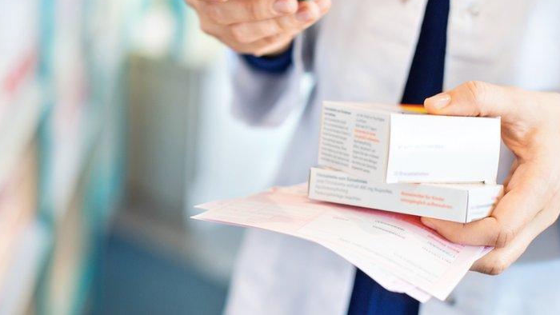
Give an estimate of the overall length of the small medication carton at (406,196). Measure in m. A rough figure will do. Just the number.

0.11

Can you estimate how long the prescription form at (356,239) is in m? A rough figure will do. Just the number.

0.15

What's the camera's distance to the small medication carton at (406,196) in m? A rough figure will do. Just the number.

0.64

distance camera the prescription form at (356,239)
Measure in m. A rough figure will do. Just the number.

0.63

